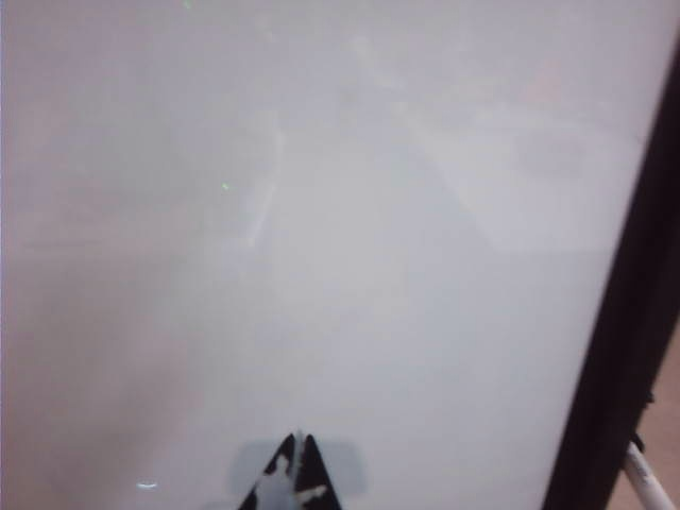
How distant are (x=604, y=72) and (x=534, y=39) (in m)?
0.04

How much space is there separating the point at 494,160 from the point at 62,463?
1.046ft

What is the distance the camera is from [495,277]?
258mm

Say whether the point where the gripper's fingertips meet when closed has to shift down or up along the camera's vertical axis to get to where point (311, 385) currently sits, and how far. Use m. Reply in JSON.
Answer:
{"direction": "down", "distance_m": 0.041}

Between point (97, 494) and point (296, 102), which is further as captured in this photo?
point (97, 494)

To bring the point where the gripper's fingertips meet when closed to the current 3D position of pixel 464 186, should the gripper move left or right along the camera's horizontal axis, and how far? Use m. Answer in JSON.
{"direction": "right", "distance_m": 0.067}

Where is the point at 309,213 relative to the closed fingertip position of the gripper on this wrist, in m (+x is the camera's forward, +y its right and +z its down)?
(0.143, -0.009, -0.057)

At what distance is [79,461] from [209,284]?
0.532 feet

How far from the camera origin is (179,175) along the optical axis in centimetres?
22.8

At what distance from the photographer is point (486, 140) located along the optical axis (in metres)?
0.23

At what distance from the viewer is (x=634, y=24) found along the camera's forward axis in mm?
206

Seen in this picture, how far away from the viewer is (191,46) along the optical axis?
0.20 meters

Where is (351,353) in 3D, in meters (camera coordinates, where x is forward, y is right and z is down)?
(0.278, 0.003, 0.057)

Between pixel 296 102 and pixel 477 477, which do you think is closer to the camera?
pixel 296 102

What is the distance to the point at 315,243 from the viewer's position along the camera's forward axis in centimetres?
24.6

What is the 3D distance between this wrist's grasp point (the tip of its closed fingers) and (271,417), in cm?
21.5

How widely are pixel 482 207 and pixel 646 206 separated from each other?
0.252ft

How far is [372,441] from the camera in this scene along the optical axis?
0.31m

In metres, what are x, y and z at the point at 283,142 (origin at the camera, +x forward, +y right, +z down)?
(0.223, -0.029, -0.051)

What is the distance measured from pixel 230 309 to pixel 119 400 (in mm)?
94

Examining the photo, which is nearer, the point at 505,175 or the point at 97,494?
the point at 505,175

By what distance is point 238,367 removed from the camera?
280mm

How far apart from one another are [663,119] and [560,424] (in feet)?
0.63

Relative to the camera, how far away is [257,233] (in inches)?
9.54

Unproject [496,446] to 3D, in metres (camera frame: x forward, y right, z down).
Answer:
(0.316, 0.098, 0.126)
